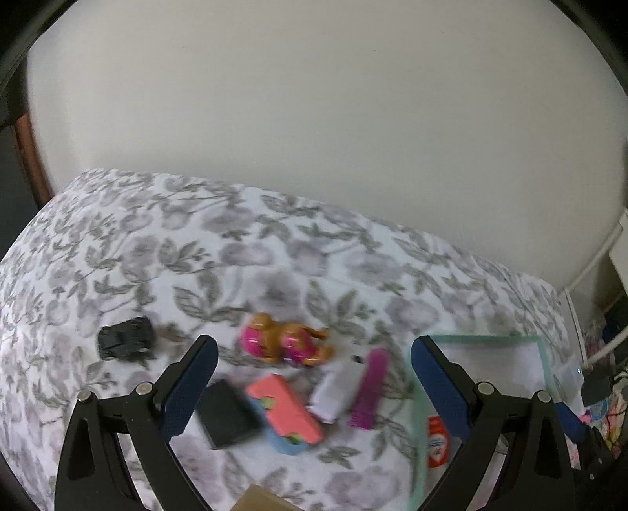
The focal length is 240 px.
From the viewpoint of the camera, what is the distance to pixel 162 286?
246mm

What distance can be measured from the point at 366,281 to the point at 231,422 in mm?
211

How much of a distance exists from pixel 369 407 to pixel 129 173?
24.29 inches

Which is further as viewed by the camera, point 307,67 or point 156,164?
point 156,164

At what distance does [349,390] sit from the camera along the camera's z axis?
0.16m

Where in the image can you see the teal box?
[544, 356]

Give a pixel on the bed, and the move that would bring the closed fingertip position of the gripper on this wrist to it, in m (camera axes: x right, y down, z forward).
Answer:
[165,252], offset (-0.196, -0.059, 0.147)

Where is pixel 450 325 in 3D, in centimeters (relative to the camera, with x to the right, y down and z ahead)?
(16.9, 6.8, 25.8)

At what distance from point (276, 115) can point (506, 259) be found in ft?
1.58

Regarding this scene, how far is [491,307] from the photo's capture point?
0.926ft

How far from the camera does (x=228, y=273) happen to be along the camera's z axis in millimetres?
263

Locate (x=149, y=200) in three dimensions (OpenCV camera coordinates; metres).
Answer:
(-0.290, -0.123, 0.344)

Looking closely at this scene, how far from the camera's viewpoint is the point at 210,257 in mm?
283

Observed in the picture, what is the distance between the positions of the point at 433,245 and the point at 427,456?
0.30 metres

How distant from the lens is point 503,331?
257mm

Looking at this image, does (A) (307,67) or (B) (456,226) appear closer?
(A) (307,67)

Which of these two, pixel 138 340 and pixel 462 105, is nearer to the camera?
pixel 138 340

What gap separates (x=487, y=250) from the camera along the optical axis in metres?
0.36

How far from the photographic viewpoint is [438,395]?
7.8cm
